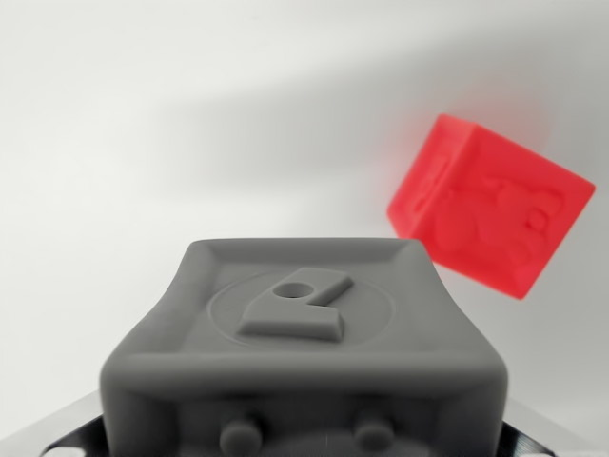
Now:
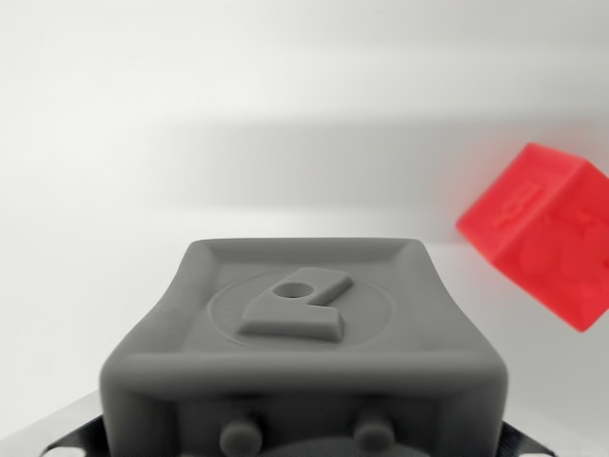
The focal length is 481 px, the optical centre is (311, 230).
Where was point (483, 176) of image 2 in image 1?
[403, 157]
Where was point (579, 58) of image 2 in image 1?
[471, 17]
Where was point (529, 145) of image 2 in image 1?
[439, 117]
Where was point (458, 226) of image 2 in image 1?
[388, 213]
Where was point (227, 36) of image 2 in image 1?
[115, 72]
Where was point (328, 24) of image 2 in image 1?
[209, 39]
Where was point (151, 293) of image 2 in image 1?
[105, 337]
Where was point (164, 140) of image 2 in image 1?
[79, 186]
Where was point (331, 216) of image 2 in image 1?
[261, 227]
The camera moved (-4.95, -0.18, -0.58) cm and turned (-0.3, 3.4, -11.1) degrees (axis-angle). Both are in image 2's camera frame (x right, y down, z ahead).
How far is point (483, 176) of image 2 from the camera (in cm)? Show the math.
Match in image 1: (403, 157)
Lens distortion: small
With the camera's turn undone = (403, 157) rotated by (0.3, -3.4, 11.1) degrees = (386, 171)
Parallax in x = 386 - 483 = -97 px
Pixels from centre = 386 - 311 = 75 px
Depth = (focal length * move right - pixels from centre * move ahead) / parallax = (481 * (-4.95) - 75 * (-0.58)) / (-97) = (-2380.95 - (-43.5)) / (-97) = -2337.45 / (-97) = 24.1 cm
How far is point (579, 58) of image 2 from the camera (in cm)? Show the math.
Match in image 1: (471, 17)
Lens distortion: small
With the camera's turn undone = (471, 17) rotated by (0.3, -3.4, 11.1) degrees = (478, 50)
Parallax in x = 478 - 579 = -101 px
Pixels from centre = 478 - 311 = 167 px
Depth = (focal length * move right - pixels from centre * move ahead) / parallax = (481 * (-4.95) - 167 * (-0.58)) / (-101) = (-2380.95 - (-96.86)) / (-101) = -2284.09 / (-101) = 22.6 cm
